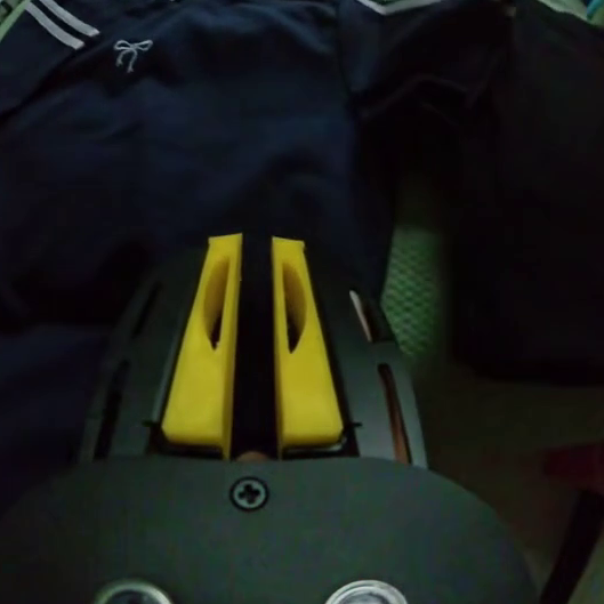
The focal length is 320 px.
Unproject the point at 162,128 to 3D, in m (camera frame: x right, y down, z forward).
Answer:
(-0.105, -0.131, 0.204)

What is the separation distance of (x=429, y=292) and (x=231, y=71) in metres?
0.237

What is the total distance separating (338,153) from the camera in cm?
21.8

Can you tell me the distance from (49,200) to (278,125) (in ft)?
0.615

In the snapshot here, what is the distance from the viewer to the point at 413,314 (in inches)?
8.02

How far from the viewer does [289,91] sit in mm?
223

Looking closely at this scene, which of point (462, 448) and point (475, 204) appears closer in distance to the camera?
point (475, 204)

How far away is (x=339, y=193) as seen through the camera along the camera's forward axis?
21.2 centimetres

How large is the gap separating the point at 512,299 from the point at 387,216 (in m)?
0.103

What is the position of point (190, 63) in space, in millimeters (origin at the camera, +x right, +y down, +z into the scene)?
(-94, -205, 215)

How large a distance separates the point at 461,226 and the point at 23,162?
333mm

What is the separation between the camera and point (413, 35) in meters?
0.190

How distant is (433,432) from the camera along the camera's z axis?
0.643ft

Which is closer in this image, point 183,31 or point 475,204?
point 475,204

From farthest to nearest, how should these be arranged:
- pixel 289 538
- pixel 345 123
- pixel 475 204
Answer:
pixel 345 123 → pixel 475 204 → pixel 289 538

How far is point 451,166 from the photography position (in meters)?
0.204

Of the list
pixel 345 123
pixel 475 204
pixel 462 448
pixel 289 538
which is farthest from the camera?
pixel 345 123

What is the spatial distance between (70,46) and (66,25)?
0.045 metres

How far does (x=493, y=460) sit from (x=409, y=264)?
0.151 meters

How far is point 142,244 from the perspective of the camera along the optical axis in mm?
185

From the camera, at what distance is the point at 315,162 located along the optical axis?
0.215m

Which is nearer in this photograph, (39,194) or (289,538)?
(289,538)

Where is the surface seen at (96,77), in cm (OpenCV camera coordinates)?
(-18.7, -20.3, 20.5)
